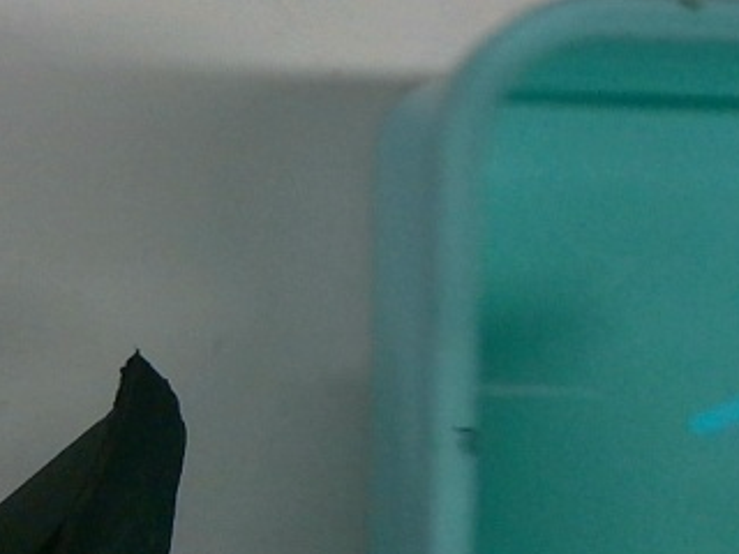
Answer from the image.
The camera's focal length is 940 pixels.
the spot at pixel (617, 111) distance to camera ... 17.6 centimetres
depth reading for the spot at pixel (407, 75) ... 16.9 centimetres
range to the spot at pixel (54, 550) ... 8.3 centimetres
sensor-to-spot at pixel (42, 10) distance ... 16.1 centimetres
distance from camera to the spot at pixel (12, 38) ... 16.1 centimetres
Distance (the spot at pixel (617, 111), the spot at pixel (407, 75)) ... 4.2 centimetres
